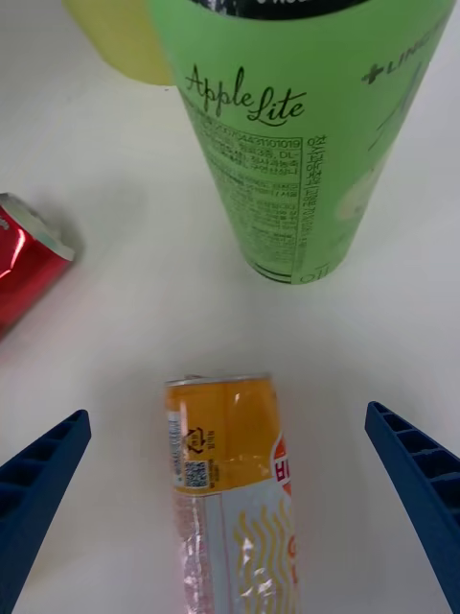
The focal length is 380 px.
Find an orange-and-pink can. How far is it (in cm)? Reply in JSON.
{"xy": [230, 490], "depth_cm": 15.2}
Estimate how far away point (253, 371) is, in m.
0.208
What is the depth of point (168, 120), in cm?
24.8
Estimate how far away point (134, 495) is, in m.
0.206
